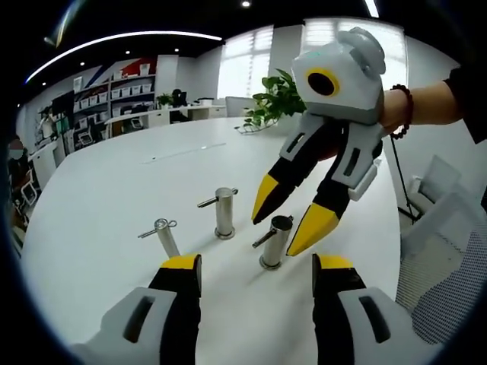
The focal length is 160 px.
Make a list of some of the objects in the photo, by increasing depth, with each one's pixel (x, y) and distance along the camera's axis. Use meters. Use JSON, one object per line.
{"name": "green potted plant", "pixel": [281, 98], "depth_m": 0.698}
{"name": "white desk", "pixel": [151, 119], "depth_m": 2.238}
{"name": "green potted plant", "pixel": [163, 100], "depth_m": 2.635}
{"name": "white storage bin", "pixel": [144, 68], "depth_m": 3.056}
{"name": "white storage bin", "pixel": [135, 90], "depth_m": 3.190}
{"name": "white storage bin", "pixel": [146, 88], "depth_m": 3.427}

